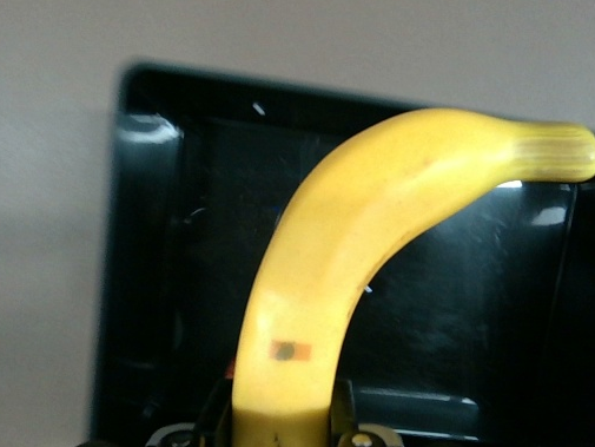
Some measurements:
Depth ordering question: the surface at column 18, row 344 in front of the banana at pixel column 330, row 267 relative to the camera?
No.

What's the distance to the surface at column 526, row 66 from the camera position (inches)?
About 13.2 inches.

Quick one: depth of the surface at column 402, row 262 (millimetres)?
About 340 millimetres.

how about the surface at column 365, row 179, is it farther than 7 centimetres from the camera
Yes.

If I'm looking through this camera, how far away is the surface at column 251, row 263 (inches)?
About 13.3 inches.

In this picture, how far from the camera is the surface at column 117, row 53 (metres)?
About 0.330 metres.

